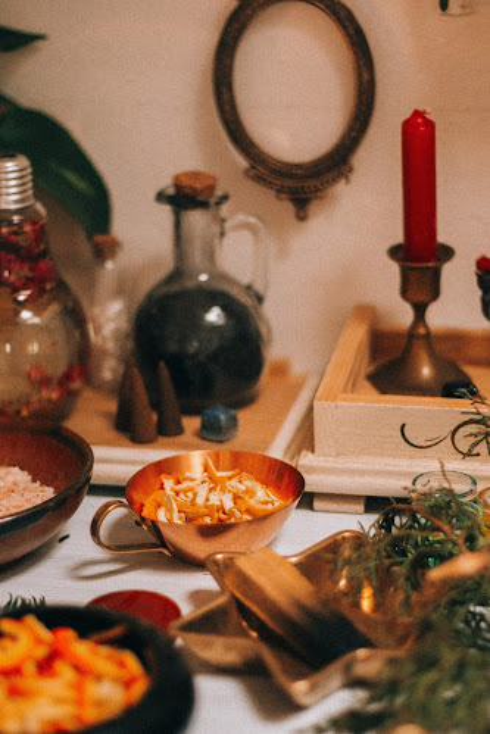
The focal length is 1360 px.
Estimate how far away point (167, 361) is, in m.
0.919
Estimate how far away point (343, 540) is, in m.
0.754
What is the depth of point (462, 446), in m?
0.822
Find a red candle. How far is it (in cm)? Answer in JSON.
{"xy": [418, 189], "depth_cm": 86.6}
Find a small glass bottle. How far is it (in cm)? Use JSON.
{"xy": [108, 318], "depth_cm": 100.0}
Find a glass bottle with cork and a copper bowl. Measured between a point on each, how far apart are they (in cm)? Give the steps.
Glass bottle with cork: at (205, 306), depth ≈ 91.7 cm
Copper bowl: at (214, 533), depth ≈ 75.5 cm
Offset across the image ≈ 13.4 cm
Depth offset = 91.7 - 75.5 = 16.2 cm
Distance = √(offset across the image² + depth offset²) = √(13.4² + 16.2²) = 21.0 cm
